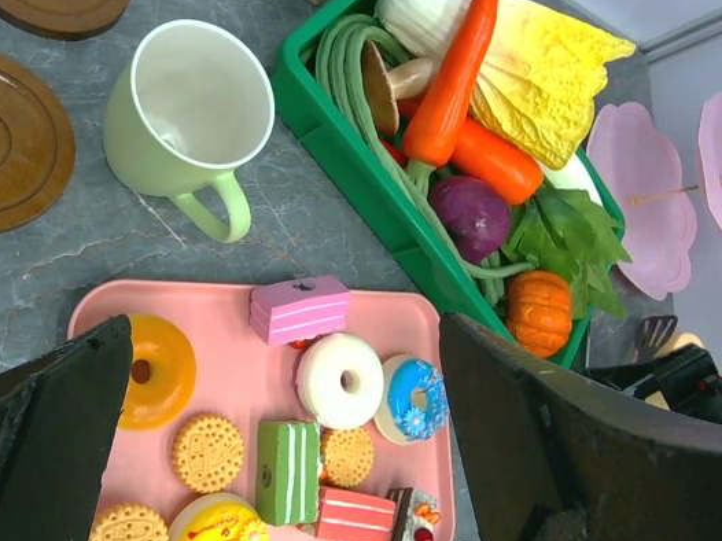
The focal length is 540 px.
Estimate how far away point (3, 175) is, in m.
0.31
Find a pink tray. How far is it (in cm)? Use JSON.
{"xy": [245, 376], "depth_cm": 37.5}
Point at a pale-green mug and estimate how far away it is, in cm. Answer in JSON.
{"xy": [190, 111], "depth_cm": 34.7}
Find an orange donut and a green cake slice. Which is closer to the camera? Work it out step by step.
Orange donut: pixel (165, 368), depth ≈ 31.8 cm
Green cake slice: pixel (287, 471), depth ≈ 35.2 cm
Compare the depths: 31.8 < 35.2
Answer: orange donut
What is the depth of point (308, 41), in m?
0.38
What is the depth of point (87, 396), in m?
0.12
